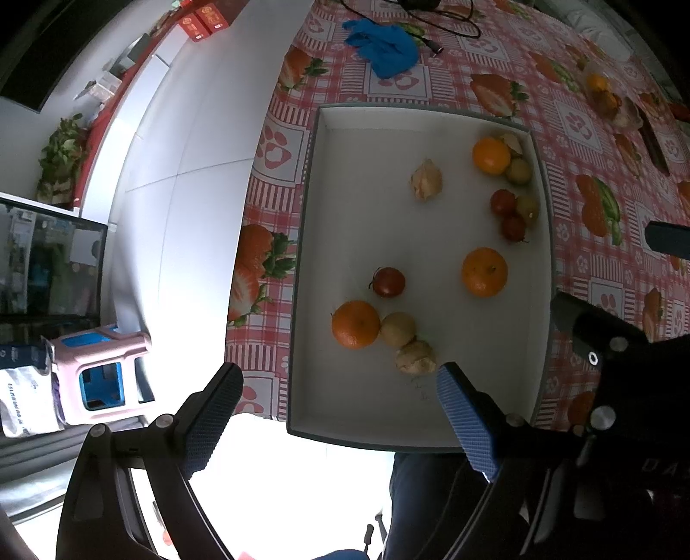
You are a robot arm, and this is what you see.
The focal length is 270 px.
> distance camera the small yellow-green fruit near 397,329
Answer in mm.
187
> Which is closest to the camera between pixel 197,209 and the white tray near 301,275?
white tray near 301,275
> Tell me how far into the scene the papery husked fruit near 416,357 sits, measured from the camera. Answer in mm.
181
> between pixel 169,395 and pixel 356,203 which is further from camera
pixel 169,395
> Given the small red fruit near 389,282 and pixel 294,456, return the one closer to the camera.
small red fruit near 389,282
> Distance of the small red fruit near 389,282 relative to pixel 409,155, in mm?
123
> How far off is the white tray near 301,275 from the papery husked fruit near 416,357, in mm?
105
